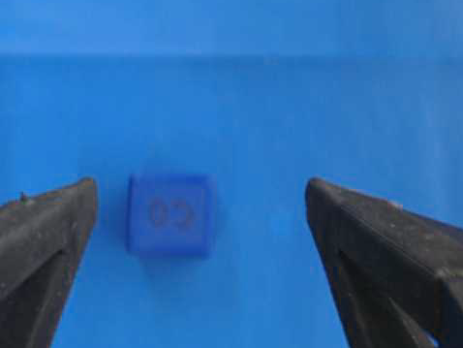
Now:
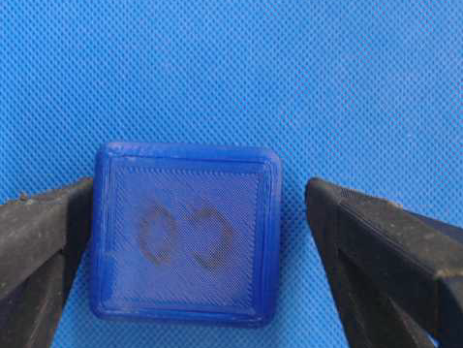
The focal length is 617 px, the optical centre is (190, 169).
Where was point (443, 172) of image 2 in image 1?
hidden
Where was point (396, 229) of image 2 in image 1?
on the gripper
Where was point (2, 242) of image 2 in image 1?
on the gripper
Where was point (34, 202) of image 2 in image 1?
on the gripper
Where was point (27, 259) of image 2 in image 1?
on the gripper
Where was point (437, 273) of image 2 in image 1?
on the gripper
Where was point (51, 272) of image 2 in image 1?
on the gripper
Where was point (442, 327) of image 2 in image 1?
on the gripper
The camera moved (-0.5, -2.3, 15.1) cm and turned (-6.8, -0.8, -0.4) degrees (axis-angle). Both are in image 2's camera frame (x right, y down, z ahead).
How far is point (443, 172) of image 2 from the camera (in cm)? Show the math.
Same point in image 1: hidden, so can't triangulate
Depth by eye ≈ 17.2 cm
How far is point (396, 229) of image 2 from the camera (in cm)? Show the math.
Same point in image 1: it moves with the camera, so can't triangulate
Depth by eye ≈ 11.6 cm
